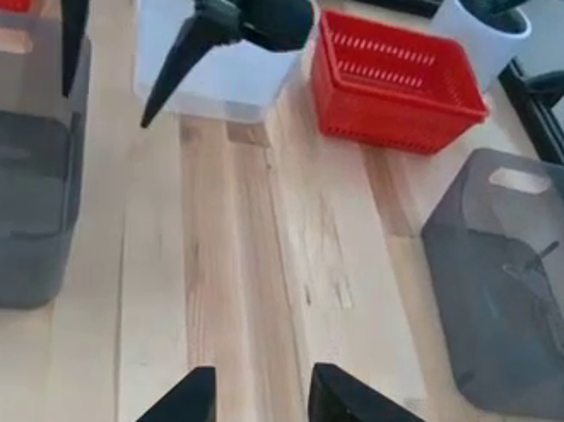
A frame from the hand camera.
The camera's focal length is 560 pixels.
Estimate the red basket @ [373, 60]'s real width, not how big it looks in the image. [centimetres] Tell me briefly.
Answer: The estimated width of the red basket @ [373, 60] is 16.3 cm.
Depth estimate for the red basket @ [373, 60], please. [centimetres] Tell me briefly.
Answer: From the viewpoint of this photo, the red basket @ [373, 60] is 57.0 cm away.
